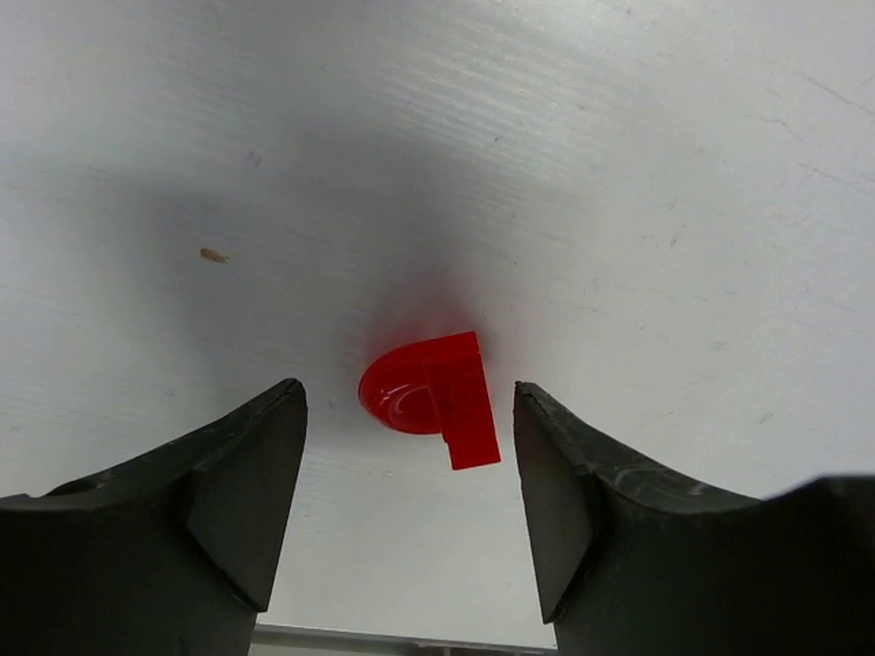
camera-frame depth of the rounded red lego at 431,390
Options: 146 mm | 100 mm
146 mm

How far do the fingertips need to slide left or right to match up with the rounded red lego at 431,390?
right by 6 mm

